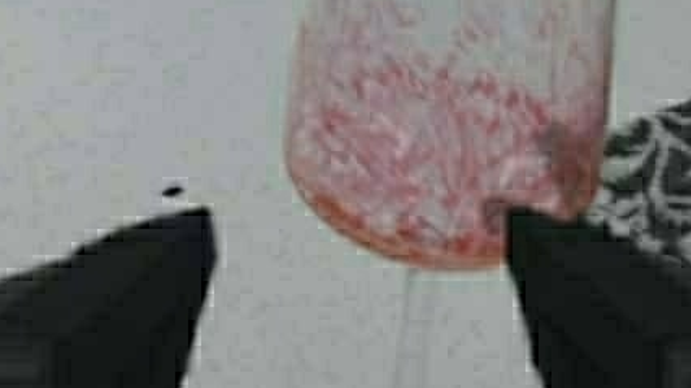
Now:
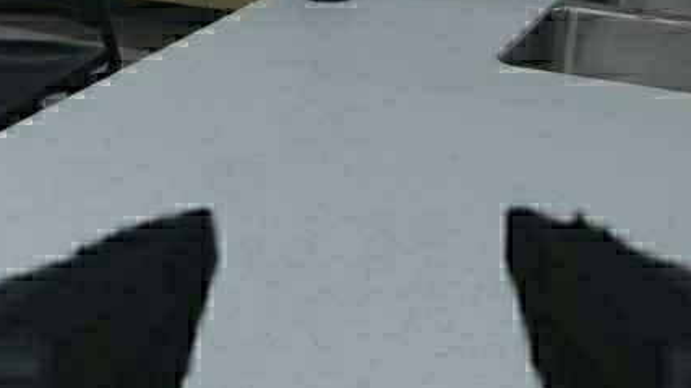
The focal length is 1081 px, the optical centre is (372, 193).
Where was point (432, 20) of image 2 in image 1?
out of view
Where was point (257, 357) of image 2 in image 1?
out of view
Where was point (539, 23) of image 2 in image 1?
out of view
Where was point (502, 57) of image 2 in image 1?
out of view
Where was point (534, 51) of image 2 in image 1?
out of view
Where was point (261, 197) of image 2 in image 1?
out of view
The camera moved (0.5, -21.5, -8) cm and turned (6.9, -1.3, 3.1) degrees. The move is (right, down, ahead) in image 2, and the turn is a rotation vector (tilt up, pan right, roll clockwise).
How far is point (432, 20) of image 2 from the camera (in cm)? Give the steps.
Same point in image 1: out of view, so can't triangulate
Depth by eye ≈ 162.4 cm
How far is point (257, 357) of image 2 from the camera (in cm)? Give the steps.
Same point in image 1: out of view, so can't triangulate
Depth by eye ≈ 85.4 cm
